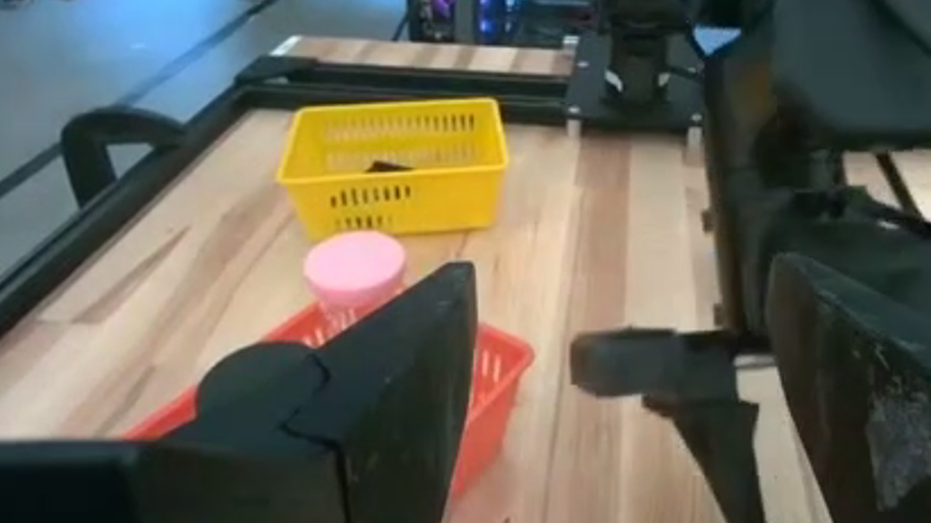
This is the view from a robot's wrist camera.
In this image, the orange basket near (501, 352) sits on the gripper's left.
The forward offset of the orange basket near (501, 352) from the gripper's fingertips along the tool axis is 7.9 in.
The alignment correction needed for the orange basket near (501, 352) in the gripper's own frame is 1.6 in left and 5.8 in down.
